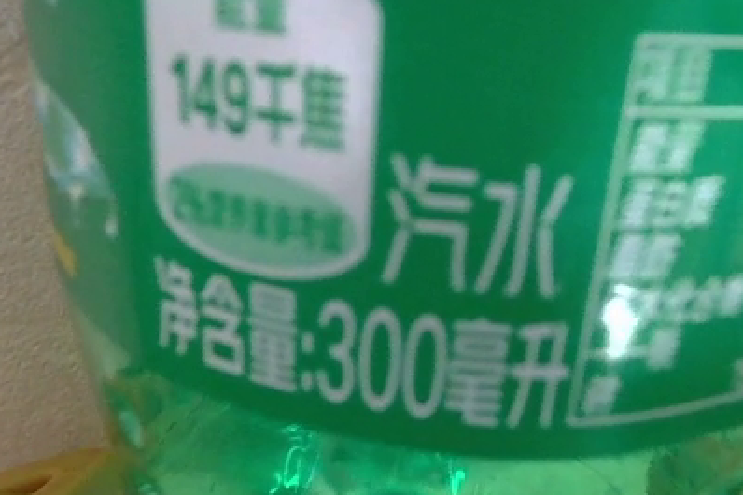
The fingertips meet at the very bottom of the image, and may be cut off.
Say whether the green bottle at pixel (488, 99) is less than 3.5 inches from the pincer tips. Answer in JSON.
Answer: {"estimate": true}
